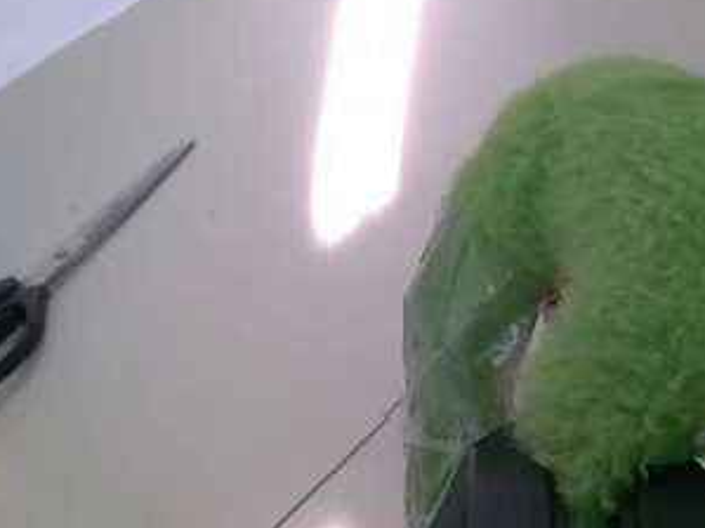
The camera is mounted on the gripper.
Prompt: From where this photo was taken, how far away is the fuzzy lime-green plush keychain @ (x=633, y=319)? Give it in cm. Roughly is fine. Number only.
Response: 8

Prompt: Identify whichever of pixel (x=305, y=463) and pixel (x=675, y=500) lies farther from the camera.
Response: pixel (x=305, y=463)

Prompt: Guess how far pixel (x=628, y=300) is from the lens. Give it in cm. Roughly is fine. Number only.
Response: 8

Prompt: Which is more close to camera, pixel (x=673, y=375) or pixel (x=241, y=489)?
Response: pixel (x=673, y=375)

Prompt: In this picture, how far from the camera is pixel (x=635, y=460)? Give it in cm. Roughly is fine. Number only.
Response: 7

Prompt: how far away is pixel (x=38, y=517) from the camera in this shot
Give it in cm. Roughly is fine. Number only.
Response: 34

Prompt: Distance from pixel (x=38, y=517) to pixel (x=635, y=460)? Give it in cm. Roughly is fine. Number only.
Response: 31

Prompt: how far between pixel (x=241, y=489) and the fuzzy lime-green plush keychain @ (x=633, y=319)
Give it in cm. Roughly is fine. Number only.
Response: 26

